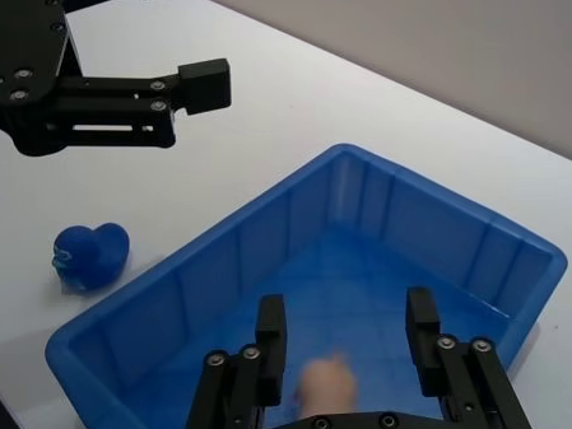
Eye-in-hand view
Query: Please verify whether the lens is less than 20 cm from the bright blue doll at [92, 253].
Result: No
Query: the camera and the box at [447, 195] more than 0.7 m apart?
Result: No
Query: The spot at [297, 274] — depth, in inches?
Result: 14.6 in
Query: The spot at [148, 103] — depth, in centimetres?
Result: 17.8 cm
